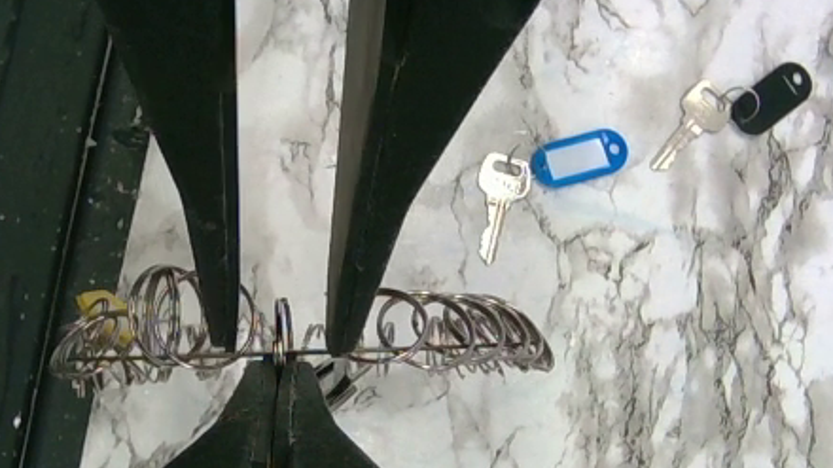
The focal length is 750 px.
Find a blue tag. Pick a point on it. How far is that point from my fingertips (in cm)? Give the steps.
Where the fingertips would meet: at (283, 377), depth: about 14.9 cm
Blue tag: at (549, 167), depth: about 35.7 cm
Forward = object depth - fingertip depth = 35.7 - 14.9 = 20.8 cm
Right of the fingertips: about 12.0 cm
Down from the fingertips: about -7.3 cm
Distance = sqrt(forward^2 + right^2 + down^2) = sqrt(20.8^2 + 12.0^2 + (-7.3)^2) = 25.1 cm
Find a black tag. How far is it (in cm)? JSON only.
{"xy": [748, 105], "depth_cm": 36.5}
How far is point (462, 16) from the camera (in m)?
0.09
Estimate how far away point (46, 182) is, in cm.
34.5
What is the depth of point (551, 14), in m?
0.36
